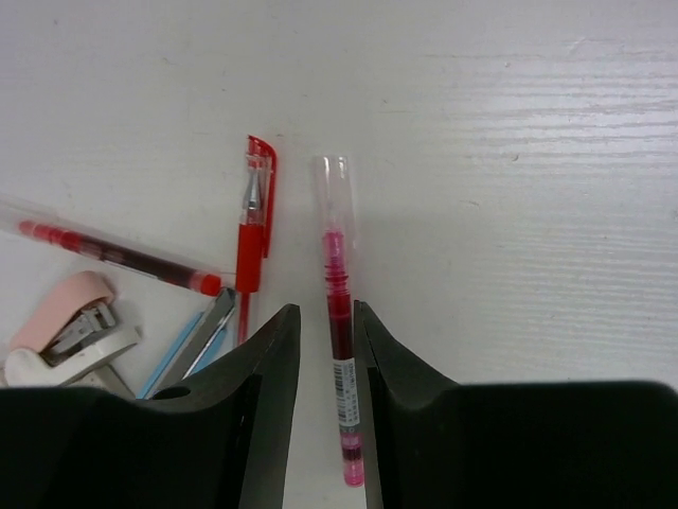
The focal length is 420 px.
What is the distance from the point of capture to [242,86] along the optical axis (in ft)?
0.577

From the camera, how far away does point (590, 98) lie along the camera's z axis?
143mm

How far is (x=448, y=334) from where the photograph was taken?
0.168 metres

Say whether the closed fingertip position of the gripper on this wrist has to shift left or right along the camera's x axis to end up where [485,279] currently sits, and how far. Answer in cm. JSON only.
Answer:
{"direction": "right", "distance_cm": 6.1}

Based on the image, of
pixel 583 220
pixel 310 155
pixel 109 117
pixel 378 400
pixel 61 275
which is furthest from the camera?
pixel 61 275

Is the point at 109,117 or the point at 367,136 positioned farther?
the point at 109,117

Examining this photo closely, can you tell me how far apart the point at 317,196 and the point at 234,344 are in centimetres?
7.6

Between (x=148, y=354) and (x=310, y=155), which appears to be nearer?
(x=310, y=155)

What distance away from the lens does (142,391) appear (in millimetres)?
199

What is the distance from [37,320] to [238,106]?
13.6 cm

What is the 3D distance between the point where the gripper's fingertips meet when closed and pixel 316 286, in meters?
0.032

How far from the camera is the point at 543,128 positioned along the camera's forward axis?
5.83 inches

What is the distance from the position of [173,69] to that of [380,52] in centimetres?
9.3

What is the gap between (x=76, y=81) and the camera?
19.8 centimetres

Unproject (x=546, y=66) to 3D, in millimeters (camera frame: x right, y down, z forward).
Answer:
(72, -67, 145)

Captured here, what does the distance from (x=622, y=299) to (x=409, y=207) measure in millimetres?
84

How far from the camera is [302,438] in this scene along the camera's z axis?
19.2cm

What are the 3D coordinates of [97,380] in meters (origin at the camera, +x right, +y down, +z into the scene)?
(-0.118, 0.060, 0.202)

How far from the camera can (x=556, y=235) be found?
0.499 ft

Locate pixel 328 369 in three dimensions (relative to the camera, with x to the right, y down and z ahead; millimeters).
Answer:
(-5, 49, 184)

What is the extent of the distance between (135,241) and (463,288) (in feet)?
0.502

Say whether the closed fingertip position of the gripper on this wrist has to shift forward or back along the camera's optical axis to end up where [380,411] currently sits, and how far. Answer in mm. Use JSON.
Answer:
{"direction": "back", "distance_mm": 92}

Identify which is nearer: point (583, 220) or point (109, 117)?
point (583, 220)

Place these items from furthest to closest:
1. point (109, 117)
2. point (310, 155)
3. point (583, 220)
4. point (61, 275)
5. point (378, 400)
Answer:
point (61, 275), point (109, 117), point (310, 155), point (583, 220), point (378, 400)

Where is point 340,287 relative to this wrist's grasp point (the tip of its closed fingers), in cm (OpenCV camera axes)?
(0.5, -0.7, 2.2)

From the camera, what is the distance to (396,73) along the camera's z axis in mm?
159

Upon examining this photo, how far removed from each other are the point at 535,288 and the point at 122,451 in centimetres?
15.1
